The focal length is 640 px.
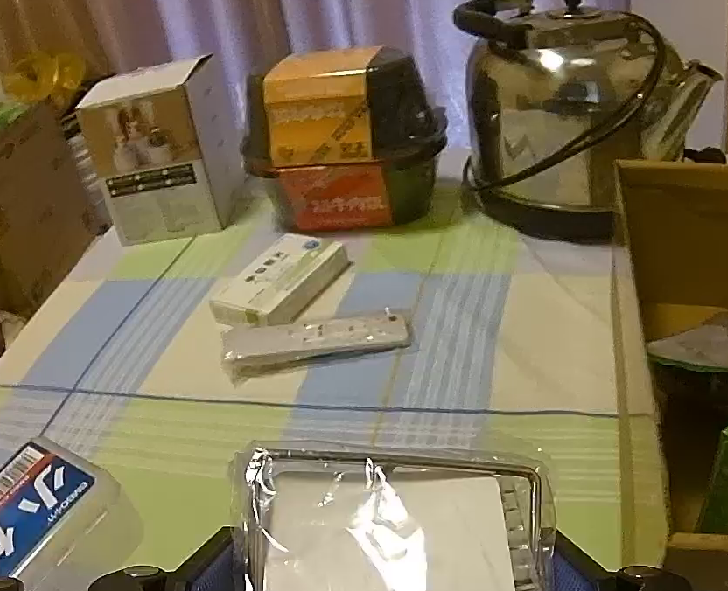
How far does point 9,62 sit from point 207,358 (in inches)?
69.48

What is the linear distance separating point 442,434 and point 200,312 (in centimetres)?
28.1

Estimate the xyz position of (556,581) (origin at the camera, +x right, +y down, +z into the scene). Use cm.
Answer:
(3.6, 5.2, 10.9)

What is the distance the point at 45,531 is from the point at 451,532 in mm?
125

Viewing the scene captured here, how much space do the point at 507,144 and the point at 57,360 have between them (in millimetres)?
474

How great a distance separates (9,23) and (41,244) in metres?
0.923

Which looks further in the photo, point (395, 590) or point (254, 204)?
point (254, 204)

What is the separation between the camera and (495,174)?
619 mm

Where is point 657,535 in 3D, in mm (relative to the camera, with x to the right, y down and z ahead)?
(109, 86, 213)

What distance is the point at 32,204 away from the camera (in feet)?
4.322

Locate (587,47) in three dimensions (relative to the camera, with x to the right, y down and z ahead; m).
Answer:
(0.188, -0.218, 0.512)

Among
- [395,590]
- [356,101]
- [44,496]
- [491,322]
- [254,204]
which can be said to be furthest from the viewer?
[254,204]

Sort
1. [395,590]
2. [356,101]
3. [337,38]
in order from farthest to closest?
[337,38], [356,101], [395,590]

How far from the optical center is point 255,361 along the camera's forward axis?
0.509m

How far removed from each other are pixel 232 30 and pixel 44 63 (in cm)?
56.2

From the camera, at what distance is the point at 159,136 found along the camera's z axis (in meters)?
0.663

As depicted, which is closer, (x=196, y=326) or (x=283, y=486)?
(x=283, y=486)

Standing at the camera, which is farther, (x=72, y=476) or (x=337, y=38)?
(x=337, y=38)

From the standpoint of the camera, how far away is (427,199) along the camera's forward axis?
67.6 cm

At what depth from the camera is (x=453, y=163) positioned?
0.781m

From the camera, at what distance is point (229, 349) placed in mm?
516

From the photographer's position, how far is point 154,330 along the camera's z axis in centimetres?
59.4

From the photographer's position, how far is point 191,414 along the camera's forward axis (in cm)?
48.8
